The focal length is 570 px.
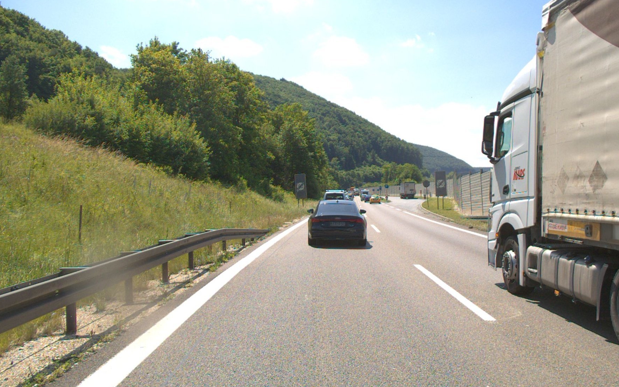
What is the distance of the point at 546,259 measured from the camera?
26.2 feet

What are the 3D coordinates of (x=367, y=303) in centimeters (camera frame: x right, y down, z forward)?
(86, 153, 831)

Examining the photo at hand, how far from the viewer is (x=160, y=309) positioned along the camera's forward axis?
7818 millimetres

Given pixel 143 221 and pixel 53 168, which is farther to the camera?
pixel 143 221

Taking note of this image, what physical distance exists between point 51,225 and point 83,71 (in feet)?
96.6

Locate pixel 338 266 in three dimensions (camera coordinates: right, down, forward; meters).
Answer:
(0.66, 1.56, 12.72)

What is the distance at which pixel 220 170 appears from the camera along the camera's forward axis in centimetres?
5121

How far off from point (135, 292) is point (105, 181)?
1270 centimetres

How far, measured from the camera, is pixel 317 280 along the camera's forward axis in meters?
10.4

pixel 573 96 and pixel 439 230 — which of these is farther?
pixel 439 230

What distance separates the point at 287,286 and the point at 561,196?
459 cm

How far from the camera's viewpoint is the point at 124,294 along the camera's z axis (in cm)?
889

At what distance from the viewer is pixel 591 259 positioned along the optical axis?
22.0 feet

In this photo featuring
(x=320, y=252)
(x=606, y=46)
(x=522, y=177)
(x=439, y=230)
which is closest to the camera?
(x=606, y=46)

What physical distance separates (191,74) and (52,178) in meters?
38.1

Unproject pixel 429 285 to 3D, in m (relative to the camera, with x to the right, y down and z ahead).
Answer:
(2.14, 1.55, 10.01)

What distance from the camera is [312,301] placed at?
835cm

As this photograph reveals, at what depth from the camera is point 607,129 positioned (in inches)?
245

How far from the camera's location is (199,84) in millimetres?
53060

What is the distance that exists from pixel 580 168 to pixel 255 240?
1352 centimetres

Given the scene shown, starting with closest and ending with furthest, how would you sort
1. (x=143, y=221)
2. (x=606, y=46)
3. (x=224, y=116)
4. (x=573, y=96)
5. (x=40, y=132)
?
(x=606, y=46) < (x=573, y=96) < (x=143, y=221) < (x=40, y=132) < (x=224, y=116)

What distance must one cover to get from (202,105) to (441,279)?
42763 millimetres

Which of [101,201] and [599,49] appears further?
[101,201]
